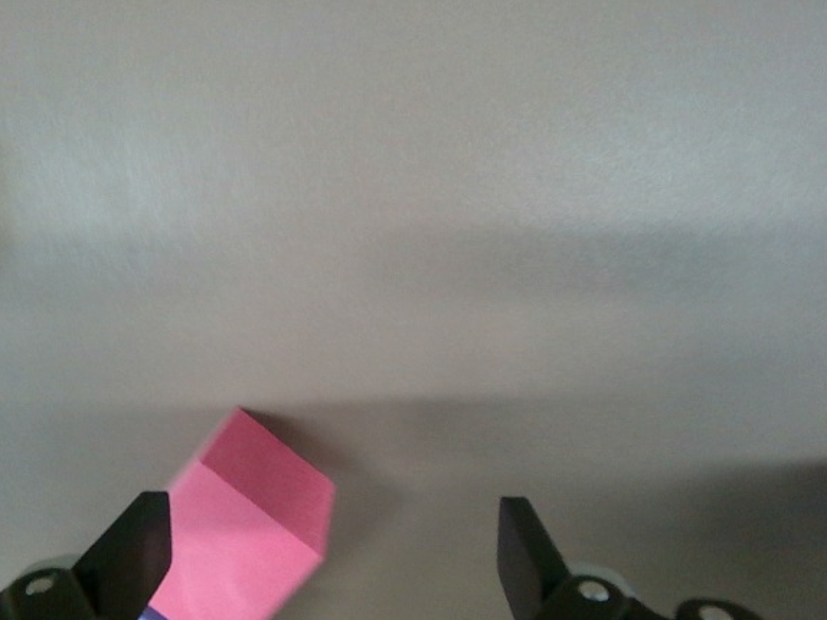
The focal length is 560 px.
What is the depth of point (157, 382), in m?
0.258
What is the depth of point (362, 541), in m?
0.271
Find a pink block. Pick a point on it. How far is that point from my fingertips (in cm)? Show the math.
Where the fingertips would meet: at (335, 526), depth ≈ 16.4 cm
Pink block: at (252, 503), depth ≈ 20.5 cm
Ahead = object depth − fingertip depth = 20.5 − 16.4 = 4.1 cm
Right of the fingertips ≈ -3.3 cm
Down from the fingertips ≈ 0.7 cm
Distance = √(ahead² + right² + down²) = √(4.1² + (-3.3)² + 0.7²) = 5.3 cm
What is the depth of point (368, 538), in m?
0.270
